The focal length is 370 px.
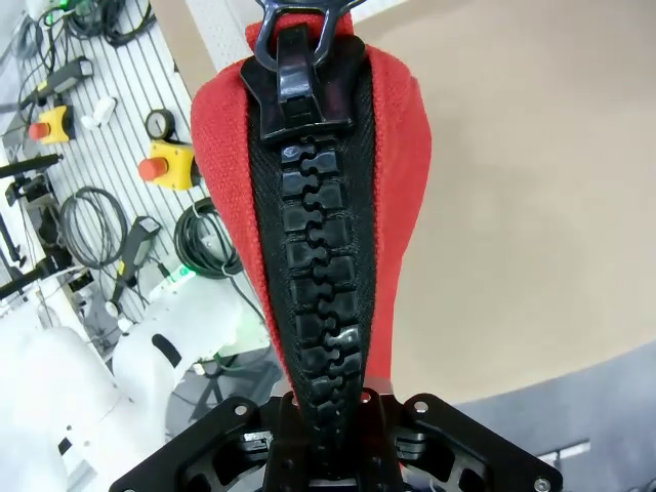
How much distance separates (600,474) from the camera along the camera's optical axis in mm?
1462

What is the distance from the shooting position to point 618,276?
13.99 inches

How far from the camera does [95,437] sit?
0.370 m

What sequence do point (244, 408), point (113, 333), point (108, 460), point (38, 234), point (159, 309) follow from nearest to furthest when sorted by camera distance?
1. point (244, 408)
2. point (108, 460)
3. point (159, 309)
4. point (38, 234)
5. point (113, 333)

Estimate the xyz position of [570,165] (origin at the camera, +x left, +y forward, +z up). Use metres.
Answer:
(-0.261, 0.334, 0.095)

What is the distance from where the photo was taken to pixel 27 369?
343 millimetres

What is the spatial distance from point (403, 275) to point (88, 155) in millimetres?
698

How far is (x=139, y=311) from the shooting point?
0.776 meters

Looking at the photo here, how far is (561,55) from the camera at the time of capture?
295 millimetres

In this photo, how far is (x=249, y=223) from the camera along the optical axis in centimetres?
7.6

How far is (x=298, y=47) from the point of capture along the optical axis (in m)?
0.074

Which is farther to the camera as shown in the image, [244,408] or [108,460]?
[108,460]

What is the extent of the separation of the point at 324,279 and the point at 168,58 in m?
0.659

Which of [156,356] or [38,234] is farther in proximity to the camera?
[38,234]

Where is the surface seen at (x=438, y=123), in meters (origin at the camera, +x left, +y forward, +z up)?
(-0.115, 0.363, 0.137)

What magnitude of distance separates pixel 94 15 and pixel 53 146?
33.2cm

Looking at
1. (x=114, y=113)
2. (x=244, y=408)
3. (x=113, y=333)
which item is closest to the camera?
(x=244, y=408)

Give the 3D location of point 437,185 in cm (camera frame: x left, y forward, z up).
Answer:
(-11.8, 38.6, 7.4)

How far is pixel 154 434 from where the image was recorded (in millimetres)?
422

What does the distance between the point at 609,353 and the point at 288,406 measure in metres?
0.499

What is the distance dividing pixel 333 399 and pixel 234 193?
0.050 m

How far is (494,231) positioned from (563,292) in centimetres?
12.2

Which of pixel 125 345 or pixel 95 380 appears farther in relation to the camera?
pixel 125 345
